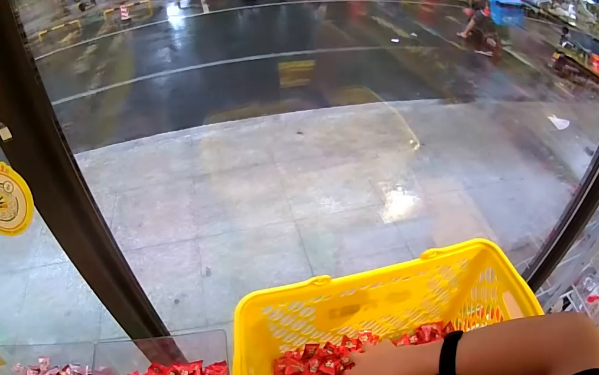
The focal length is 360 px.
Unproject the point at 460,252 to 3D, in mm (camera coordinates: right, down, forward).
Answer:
(276, 104, 565)

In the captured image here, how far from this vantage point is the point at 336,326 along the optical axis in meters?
0.613

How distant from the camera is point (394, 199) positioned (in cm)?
246.2

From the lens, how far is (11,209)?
299 mm

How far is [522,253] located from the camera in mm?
2153

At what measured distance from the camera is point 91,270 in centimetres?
51.6

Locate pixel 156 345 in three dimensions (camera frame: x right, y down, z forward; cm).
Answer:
(-30.5, 33.8, 68.3)

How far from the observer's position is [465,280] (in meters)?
0.628

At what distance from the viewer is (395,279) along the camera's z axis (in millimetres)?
572

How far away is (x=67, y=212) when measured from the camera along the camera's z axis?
44.0 cm

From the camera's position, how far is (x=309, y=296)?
0.538m
